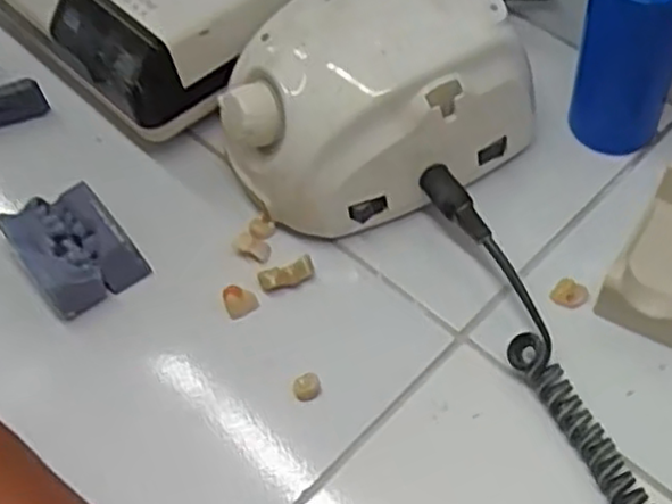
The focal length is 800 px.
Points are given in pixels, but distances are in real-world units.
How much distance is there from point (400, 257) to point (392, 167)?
6.0cm

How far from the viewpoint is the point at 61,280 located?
0.385 meters

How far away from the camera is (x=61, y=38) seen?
0.432 m

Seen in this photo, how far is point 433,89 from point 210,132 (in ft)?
0.459

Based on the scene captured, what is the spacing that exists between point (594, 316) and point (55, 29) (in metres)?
0.298

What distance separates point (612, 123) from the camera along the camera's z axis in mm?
417

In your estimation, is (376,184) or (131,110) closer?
(376,184)

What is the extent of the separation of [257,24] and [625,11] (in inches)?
7.01

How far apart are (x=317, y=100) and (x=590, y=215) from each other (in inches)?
5.88

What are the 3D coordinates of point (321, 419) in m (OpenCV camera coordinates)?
(-0.007, 0.091, 0.443)

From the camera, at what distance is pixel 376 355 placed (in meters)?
0.424

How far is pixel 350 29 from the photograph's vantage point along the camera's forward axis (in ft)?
1.269

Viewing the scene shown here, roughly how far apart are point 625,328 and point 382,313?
122 millimetres

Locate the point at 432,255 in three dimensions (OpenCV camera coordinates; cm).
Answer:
(5.2, 0.2, 42.4)

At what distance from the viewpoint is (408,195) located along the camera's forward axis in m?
0.396

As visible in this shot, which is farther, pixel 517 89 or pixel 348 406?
pixel 348 406

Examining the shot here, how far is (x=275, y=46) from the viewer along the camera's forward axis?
0.395 meters

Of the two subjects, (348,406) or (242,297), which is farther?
(348,406)

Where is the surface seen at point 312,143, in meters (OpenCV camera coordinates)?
(-0.009, -0.049, 0.379)

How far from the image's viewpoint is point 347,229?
402 mm

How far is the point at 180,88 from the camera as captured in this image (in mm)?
416
